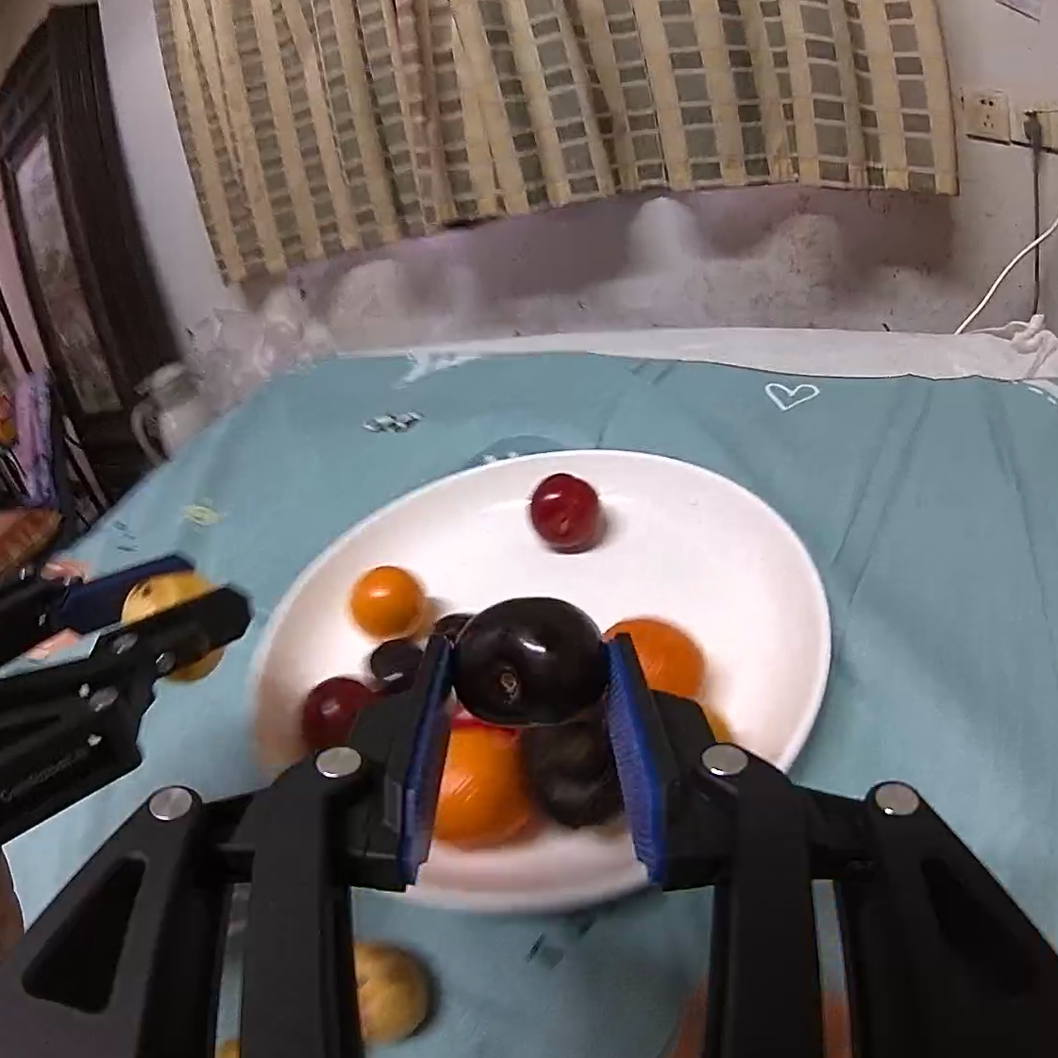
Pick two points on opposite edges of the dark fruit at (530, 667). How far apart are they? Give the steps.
Actual size: about 2.6 cm
Edges: (530, 598), (530, 725)
Size in the image = 725 - 598 = 127 px
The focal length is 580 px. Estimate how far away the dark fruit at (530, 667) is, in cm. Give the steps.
Distance = focal length * actual size / size in the image = 580 * 2.6 / 127 = 11.9 cm
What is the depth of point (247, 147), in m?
0.89
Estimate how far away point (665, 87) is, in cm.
65.4
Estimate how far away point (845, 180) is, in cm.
60.2
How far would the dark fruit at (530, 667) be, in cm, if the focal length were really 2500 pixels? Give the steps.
Distance = focal length * actual size / size in the image = 2500 * 2.6 / 127 = 51.2 cm
